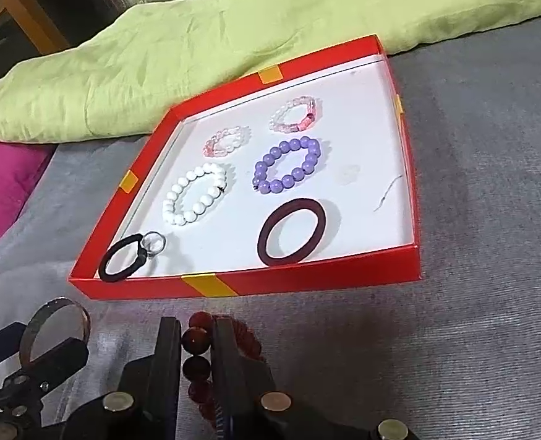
Input: What's the z-distance of pixel (30, 291) from the camera?
A: 4 inches
B: 9 inches
C: 14 inches
D: 6 inches
Output: C
Input: Camera-to-pixel (16, 335) range?
A: 17 inches
B: 12 inches
C: 8 inches
D: 6 inches
Output: C
Input: does pixel (43, 94) sit further than 10 inches away from the lens
A: Yes
B: No
Output: A
Input: what is distance between pixel (366, 103) and pixel (381, 435)
A: 5 inches
B: 2 inches
C: 11 inches
Output: C
Input: Along the viewing direction, how far away is pixel (13, 176)?
A: 21 inches
B: 14 inches
C: 9 inches
Output: A
Input: I need to know which of pixel (259, 35) and pixel (366, 103) is farther from the camera.
A: pixel (366, 103)
B: pixel (259, 35)
Output: B
Input: Is pixel (381, 435) less than 4 inches out from the lens?
A: Yes
B: No
Output: A
